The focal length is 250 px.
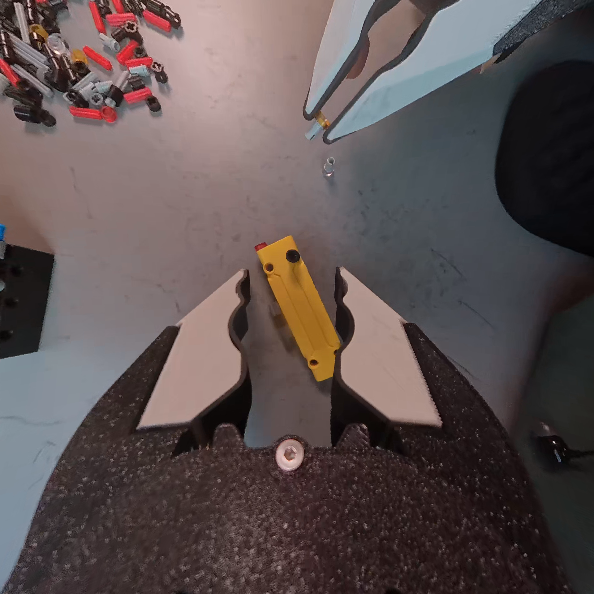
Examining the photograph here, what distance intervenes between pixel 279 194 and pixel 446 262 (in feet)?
0.411

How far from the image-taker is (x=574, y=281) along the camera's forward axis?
18.6cm

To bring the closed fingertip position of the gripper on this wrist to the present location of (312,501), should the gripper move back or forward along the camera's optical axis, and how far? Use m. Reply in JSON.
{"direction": "back", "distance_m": 0.107}

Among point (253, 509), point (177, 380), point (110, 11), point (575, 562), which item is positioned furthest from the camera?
point (110, 11)

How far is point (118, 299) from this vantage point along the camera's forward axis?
149 mm

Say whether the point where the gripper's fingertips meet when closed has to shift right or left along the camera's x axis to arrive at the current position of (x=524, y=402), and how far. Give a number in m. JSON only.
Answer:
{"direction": "right", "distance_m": 0.159}

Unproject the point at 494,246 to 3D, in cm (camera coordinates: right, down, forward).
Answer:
(14.2, -3.7, 18.0)

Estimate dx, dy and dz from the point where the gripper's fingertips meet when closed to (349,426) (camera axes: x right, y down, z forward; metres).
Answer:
(0.013, 0.046, -0.092)

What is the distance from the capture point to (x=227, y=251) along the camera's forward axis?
0.158m

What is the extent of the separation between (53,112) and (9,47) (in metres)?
0.035

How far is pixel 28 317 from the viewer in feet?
0.436

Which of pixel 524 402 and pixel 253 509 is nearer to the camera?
pixel 253 509

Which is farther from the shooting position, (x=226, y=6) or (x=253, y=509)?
(x=226, y=6)

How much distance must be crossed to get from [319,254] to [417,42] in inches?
4.04

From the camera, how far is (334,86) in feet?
0.334

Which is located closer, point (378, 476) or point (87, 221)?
point (378, 476)

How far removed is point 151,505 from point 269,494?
21 mm

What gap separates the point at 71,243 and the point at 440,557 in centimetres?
20.3

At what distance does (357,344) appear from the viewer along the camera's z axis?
0.280 feet

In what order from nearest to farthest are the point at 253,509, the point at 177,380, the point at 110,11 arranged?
the point at 253,509, the point at 177,380, the point at 110,11

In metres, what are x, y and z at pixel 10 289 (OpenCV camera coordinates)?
(-0.141, -0.004, 0.122)

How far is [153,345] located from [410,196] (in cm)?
17.8

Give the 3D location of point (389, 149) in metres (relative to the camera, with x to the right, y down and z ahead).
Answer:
(0.065, -0.103, 0.174)

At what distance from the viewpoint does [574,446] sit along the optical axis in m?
0.144

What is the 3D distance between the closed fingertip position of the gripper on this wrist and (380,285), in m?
0.059

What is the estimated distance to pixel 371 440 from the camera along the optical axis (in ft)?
0.221

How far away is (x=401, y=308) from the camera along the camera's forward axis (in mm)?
170
